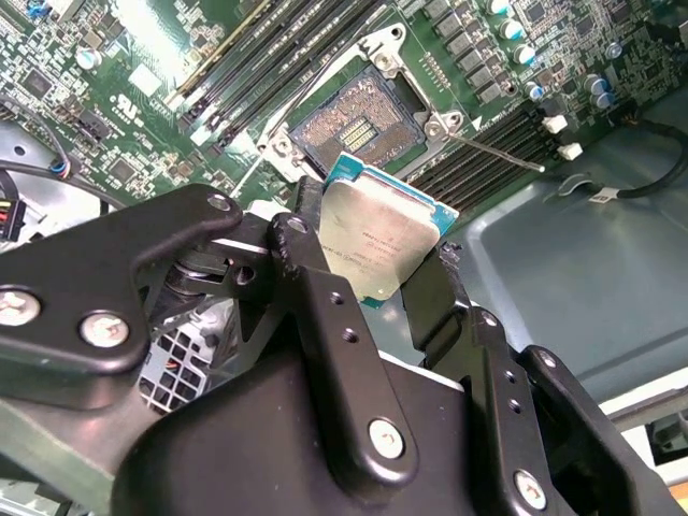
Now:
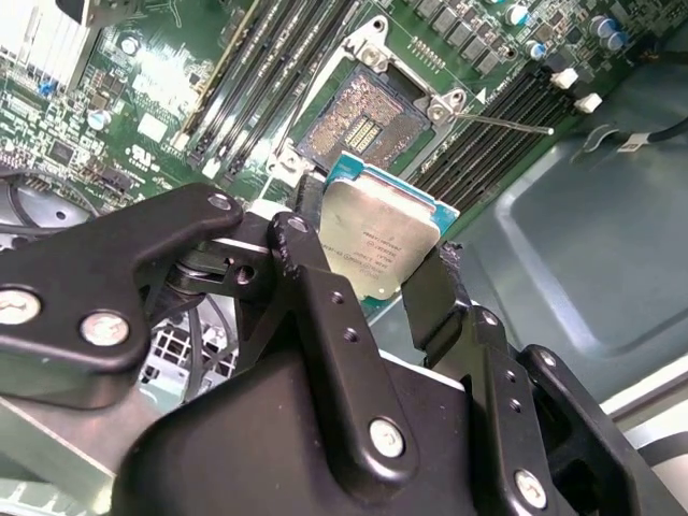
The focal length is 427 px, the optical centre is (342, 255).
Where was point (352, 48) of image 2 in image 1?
[366, 49]
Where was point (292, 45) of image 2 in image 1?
[309, 32]
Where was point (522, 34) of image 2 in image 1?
[525, 74]
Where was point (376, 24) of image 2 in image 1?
[395, 31]
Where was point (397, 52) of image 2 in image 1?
[408, 63]
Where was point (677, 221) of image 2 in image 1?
[631, 273]
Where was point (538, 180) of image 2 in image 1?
[510, 212]
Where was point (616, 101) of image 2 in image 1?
[592, 155]
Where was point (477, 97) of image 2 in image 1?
[473, 123]
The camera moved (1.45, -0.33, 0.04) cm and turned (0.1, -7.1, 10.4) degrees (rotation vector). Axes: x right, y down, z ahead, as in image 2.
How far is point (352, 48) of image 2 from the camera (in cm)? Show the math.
Same point in image 1: (366, 49)
Lens distortion: small
Without the rotation = (366, 49) rotated by (-0.1, 7.1, -10.4) degrees = (381, 42)
Shift in x = 381 - 352 = 29 px
Pixels from centre = 381 - 342 = 39 px
Depth = (focal length * move right - pixels from centre * move ahead) / shift = (427 * 1.45 - 39 * 0.04) / 29 = (619.15 - 1.56) / 29 = 617.59 / 29 = 21.3 cm
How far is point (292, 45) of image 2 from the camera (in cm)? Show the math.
Same point in image 1: (309, 32)
Lens distortion: small
Without the rotation = (309, 32) rotated by (-0.1, 7.1, -10.4) degrees = (322, 39)
Shift in x = 322 - 292 = 30 px
Pixels from centre = 322 - 342 = -20 px
Depth = (focal length * move right - pixels from centre * move ahead) / shift = (427 * 1.45 - (-20) * 0.04) / 30 = (619.15 - (-0.8)) / 30 = 619.95 / 30 = 20.7 cm
